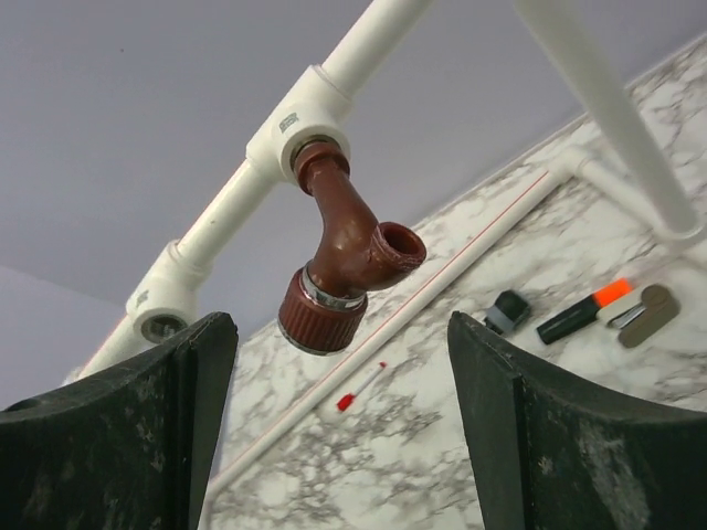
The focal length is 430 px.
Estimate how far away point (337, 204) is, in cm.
17.8
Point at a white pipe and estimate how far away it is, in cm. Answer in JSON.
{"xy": [563, 38], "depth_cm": 24.7}
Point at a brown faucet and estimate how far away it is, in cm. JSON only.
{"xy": [365, 254], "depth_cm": 15.2}
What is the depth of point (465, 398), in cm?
12.6
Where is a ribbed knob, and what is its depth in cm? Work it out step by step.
Location: (320, 330)
Opposite edges: (282, 300), (354, 333)
Apparent span = sqrt((354 - 282)^2 + (333 - 300)^2) = 79 px
Actual span: about 3.5 cm
Depth = focal length * actual span / apparent span = 430 * 3.5 / 79 = 19.1 cm
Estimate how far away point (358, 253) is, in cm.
15.7
